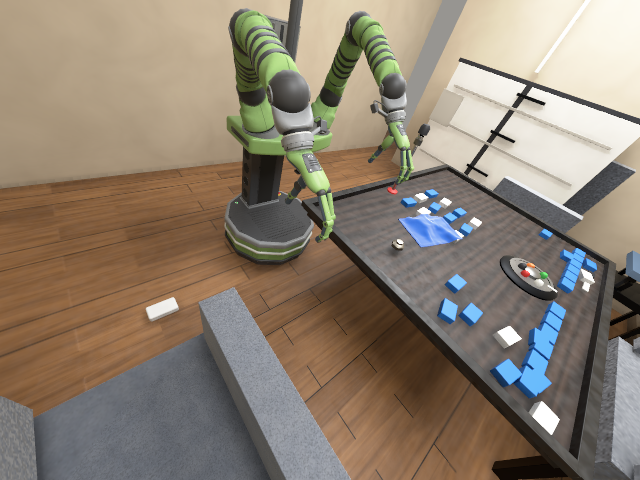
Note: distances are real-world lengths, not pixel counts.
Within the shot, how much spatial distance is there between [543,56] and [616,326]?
2563 millimetres

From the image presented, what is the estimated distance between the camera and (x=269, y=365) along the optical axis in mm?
576

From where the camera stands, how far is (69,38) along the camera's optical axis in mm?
1410

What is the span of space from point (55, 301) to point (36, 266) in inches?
11.40

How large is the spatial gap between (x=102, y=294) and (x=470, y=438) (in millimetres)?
2096

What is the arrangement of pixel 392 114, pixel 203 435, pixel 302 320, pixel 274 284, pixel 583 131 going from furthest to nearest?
1. pixel 583 131
2. pixel 274 284
3. pixel 302 320
4. pixel 392 114
5. pixel 203 435

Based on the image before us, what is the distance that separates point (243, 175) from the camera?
1628 millimetres

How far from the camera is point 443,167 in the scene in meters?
1.865

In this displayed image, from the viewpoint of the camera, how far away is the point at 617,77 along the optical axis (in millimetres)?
1970

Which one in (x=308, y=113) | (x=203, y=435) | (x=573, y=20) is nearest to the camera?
(x=308, y=113)

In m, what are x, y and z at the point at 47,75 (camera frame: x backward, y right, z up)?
(-1.449, -1.631, 0.985)

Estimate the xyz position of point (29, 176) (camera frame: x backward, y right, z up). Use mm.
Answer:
(-1687, -2026, 443)

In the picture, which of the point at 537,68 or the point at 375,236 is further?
the point at 537,68

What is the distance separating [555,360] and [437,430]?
28.61 inches

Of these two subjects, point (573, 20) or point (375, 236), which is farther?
point (573, 20)

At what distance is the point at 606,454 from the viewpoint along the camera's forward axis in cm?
79.5

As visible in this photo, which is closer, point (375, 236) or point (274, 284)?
point (375, 236)

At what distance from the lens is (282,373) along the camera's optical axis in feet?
1.871

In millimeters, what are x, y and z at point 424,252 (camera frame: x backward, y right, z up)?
(-1089, 470, -56)

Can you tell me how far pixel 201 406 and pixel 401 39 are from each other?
3.868 m

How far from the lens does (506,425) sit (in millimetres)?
1345

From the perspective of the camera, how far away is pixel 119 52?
1567 millimetres

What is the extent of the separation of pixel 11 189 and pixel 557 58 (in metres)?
4.471
